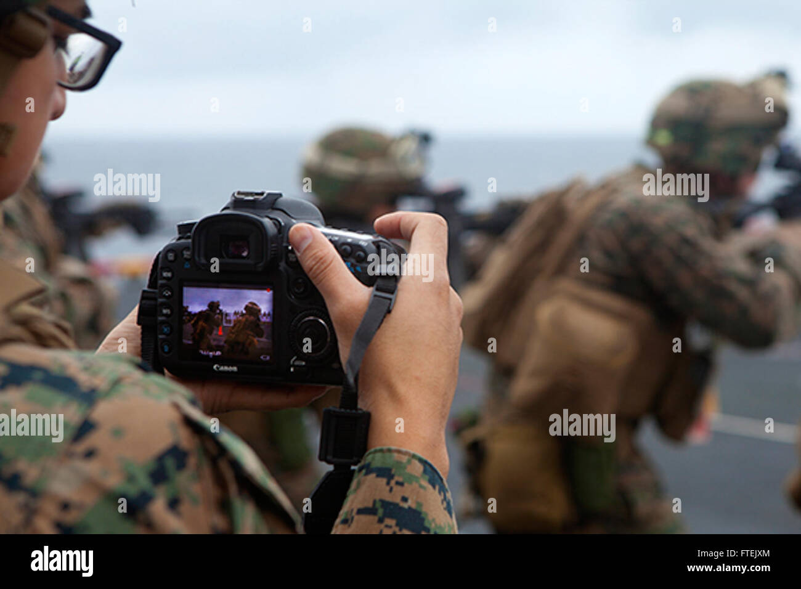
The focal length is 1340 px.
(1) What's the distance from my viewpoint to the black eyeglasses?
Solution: 88.5 cm
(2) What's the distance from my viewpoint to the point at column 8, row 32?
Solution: 78.8 cm
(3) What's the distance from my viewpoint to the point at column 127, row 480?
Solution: 75.5 cm
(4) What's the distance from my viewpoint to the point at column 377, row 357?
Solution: 86.1 cm
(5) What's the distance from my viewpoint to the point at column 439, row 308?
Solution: 87.8 cm
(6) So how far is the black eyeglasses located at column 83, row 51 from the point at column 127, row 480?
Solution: 30.0 cm
